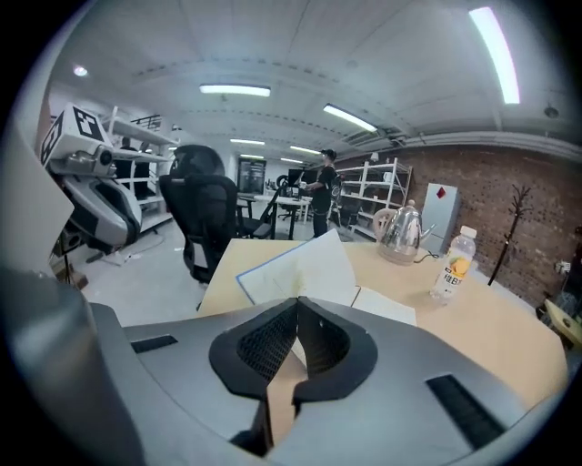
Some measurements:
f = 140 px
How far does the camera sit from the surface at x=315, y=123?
It's roughly 311.2 cm from the lens.
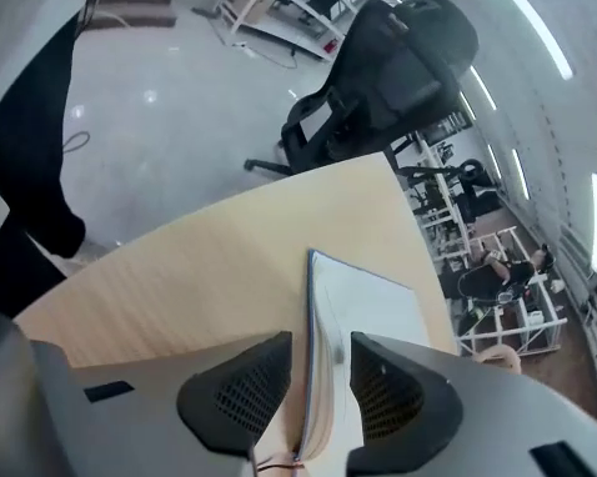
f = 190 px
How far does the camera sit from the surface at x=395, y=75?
It's roughly 37.2 cm from the lens.
